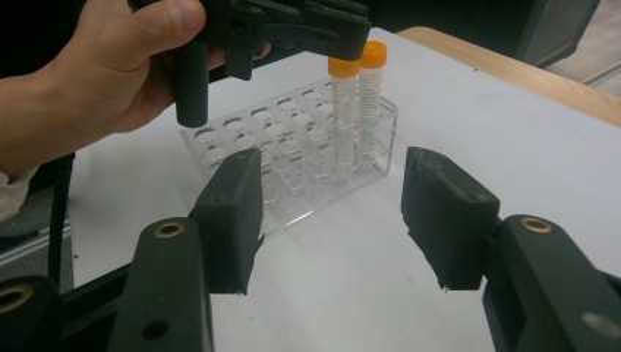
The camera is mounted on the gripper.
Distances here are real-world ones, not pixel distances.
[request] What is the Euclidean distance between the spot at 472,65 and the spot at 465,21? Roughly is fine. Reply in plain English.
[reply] Just about 100 cm.
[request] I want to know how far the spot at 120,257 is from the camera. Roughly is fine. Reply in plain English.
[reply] About 25 cm.
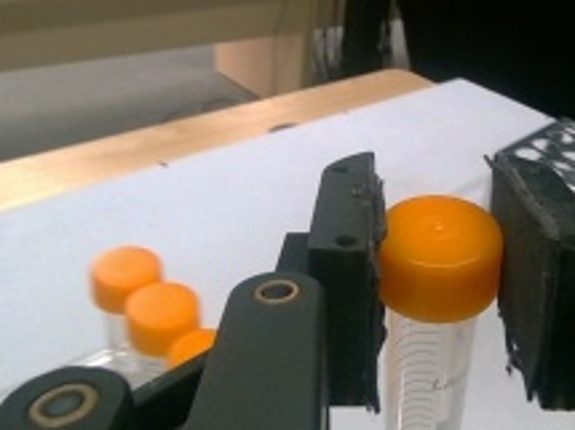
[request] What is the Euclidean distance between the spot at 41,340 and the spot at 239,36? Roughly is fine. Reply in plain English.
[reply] Just about 159 cm.
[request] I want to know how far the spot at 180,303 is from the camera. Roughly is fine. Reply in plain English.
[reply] About 18 cm.
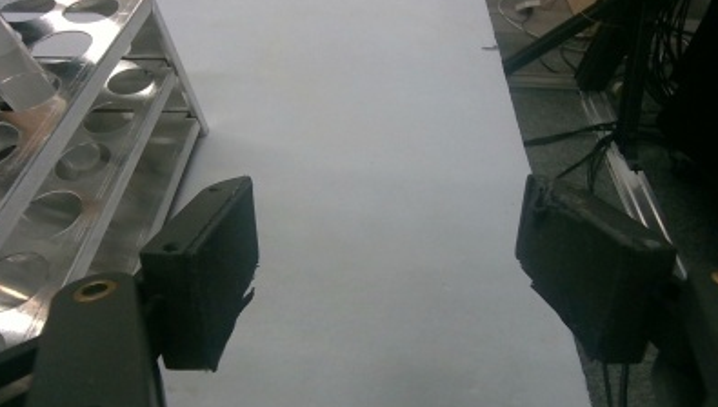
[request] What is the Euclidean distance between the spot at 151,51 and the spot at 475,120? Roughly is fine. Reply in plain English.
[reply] Just about 16 cm.
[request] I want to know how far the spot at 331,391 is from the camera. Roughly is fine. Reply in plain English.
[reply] About 14 cm.
